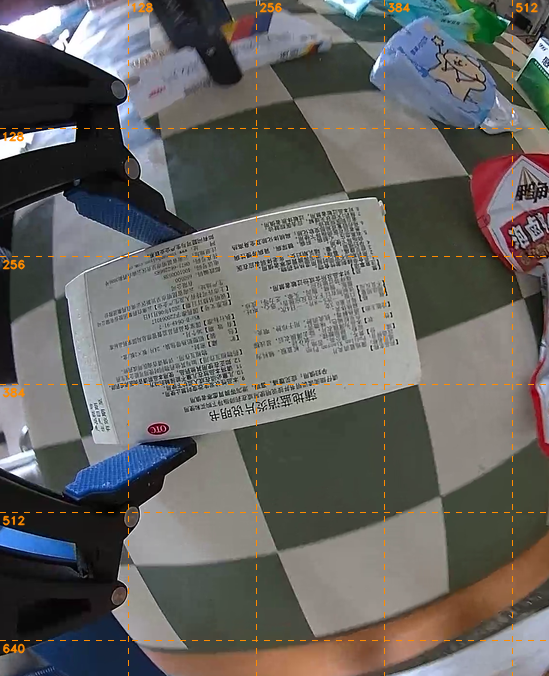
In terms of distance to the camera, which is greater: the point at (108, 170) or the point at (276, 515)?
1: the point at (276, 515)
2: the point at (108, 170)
1: the point at (276, 515)
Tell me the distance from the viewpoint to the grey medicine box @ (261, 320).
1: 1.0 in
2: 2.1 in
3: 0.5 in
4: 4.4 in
4: 4.4 in
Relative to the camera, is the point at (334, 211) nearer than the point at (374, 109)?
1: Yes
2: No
1: Yes
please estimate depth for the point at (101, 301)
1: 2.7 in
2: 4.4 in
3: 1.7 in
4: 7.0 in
2: 4.4 in
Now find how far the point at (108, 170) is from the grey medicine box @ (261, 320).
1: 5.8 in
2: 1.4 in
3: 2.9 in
3: 2.9 in
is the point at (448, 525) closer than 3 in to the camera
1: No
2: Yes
1: No
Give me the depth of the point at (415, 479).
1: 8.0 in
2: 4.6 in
2: 4.6 in
